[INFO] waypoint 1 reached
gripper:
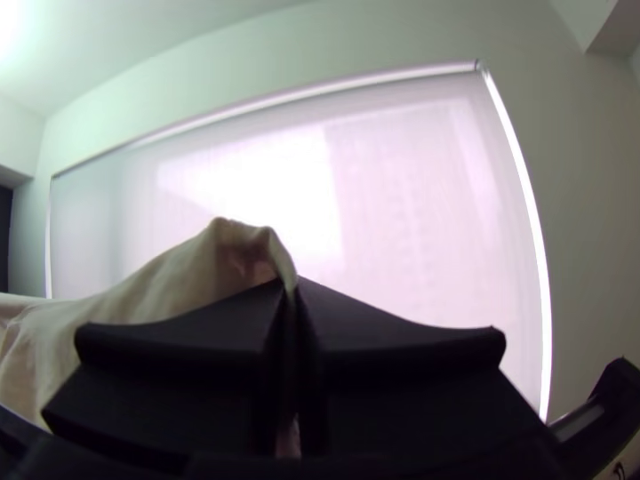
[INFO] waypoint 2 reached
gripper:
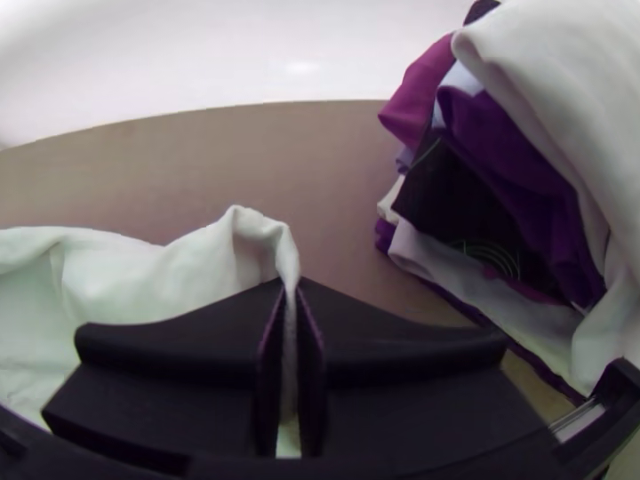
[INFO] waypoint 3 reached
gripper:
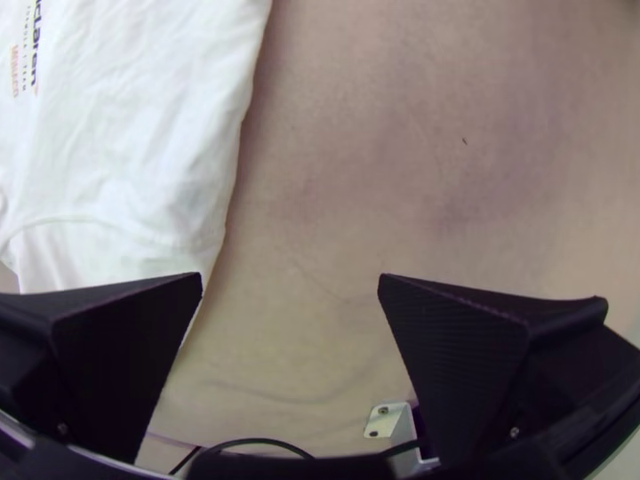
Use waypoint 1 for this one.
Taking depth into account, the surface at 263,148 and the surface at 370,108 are 33.7 cm apart.
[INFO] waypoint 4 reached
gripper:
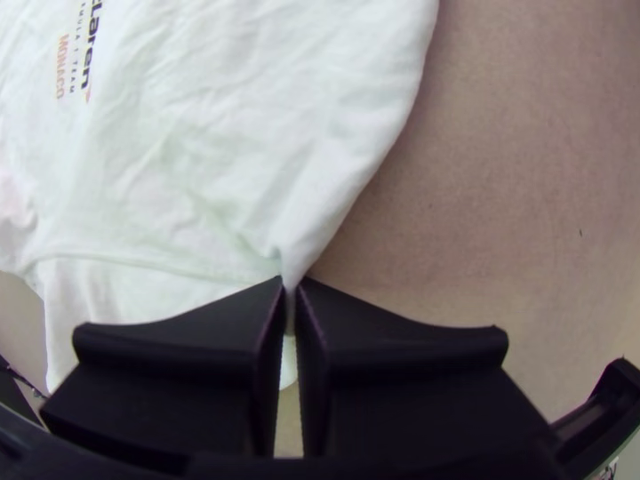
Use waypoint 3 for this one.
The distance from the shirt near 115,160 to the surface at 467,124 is 17.2 cm.
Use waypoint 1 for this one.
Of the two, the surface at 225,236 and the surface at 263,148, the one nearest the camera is the surface at 225,236.
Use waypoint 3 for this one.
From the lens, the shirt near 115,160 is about 12.6 cm away.
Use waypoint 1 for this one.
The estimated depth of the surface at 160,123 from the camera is 97.4 cm.
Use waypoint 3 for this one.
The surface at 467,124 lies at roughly 12.0 cm from the camera.
